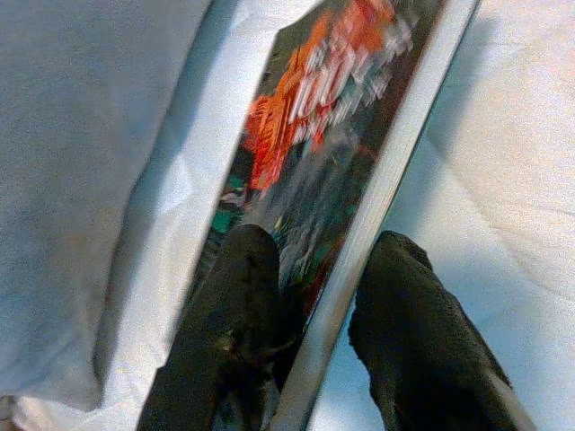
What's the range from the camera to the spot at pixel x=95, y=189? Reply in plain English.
About 216 mm from the camera.
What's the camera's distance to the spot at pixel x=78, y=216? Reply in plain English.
Estimated at 210 mm.
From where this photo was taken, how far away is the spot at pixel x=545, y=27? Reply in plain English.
Estimated at 181 mm.
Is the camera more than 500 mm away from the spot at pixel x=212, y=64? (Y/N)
N.
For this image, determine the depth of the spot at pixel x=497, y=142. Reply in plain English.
I'd estimate 173 mm.
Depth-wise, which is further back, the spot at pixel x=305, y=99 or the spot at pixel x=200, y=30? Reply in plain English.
The spot at pixel x=200, y=30 sits farther back.
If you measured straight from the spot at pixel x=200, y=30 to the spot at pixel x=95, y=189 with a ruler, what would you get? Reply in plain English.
~164 mm
